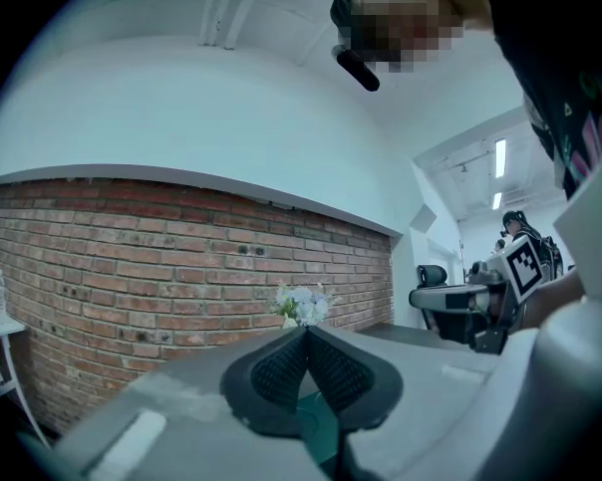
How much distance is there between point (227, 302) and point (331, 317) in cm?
50.6

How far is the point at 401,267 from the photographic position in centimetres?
101.4

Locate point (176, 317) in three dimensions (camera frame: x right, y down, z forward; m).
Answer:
(-0.437, 0.265, 0.400)

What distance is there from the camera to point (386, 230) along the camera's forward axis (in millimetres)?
973

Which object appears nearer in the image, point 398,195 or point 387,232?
point 387,232

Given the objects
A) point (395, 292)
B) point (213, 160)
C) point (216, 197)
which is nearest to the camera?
point (213, 160)

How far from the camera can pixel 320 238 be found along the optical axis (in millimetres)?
785

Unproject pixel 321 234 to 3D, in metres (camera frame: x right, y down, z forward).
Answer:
(0.109, -0.032, 0.794)

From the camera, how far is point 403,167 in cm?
107.3

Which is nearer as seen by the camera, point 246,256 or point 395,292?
point 246,256

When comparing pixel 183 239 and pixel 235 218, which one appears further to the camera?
pixel 235 218

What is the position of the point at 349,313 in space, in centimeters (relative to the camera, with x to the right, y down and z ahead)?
(27.4, 41.0, 77.4)

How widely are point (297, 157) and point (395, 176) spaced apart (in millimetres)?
972

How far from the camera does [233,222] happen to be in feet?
1.917

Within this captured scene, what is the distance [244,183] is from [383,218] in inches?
33.36

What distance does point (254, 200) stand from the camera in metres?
0.648

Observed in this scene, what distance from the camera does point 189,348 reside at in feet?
1.279

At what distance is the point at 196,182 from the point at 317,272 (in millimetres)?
650

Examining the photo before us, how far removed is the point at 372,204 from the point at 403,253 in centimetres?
48.5

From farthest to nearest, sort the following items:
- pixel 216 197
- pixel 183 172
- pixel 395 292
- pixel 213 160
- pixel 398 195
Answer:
pixel 398 195 → pixel 395 292 → pixel 216 197 → pixel 213 160 → pixel 183 172

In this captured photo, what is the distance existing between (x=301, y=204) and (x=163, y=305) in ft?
2.235

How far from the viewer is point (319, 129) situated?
0.800 meters

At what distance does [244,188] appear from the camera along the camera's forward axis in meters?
0.544
